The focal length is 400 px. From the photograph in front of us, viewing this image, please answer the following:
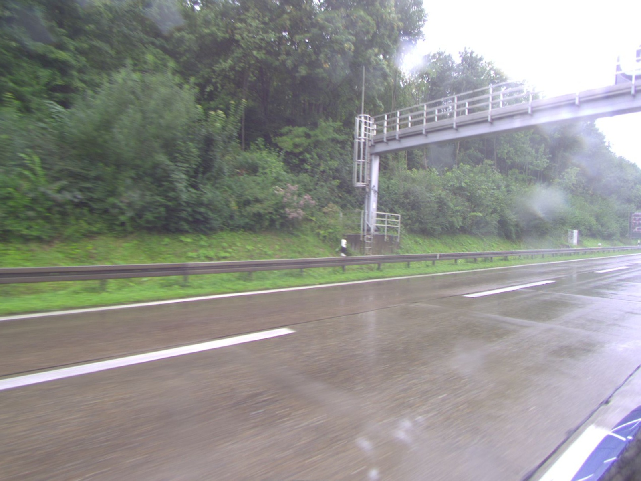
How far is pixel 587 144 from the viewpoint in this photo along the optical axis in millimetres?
61999

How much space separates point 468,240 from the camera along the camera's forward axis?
93.3 feet

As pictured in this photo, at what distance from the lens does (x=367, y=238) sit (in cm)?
1993

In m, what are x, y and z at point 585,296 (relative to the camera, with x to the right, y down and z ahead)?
(6.62, 1.33, 10.31)

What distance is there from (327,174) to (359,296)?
14.4 m

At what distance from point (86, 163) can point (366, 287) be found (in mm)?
9934

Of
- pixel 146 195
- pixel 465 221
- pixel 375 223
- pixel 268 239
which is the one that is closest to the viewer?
pixel 146 195

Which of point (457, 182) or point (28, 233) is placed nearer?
point (28, 233)

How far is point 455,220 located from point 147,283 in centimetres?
2172

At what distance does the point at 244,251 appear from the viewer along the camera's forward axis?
15.6 meters

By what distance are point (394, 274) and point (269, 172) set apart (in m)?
7.47

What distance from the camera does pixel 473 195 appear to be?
31.7 m

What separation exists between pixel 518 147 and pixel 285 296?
60.3 meters

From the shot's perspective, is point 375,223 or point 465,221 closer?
point 375,223

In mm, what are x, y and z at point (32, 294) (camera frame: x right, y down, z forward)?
(-6130, 1107, 8183)

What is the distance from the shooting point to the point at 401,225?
23.1 metres

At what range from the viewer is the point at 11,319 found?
6.83 meters

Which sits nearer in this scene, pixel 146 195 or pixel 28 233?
pixel 28 233

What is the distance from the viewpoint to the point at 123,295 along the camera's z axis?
858 centimetres

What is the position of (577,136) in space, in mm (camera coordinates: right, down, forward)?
(39026, -15320, 62386)

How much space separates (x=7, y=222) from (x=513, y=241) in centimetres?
3425

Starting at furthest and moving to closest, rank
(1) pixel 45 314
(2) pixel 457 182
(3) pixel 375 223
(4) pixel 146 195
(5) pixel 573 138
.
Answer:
(5) pixel 573 138
(2) pixel 457 182
(3) pixel 375 223
(4) pixel 146 195
(1) pixel 45 314

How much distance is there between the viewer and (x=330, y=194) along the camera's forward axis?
71.6ft
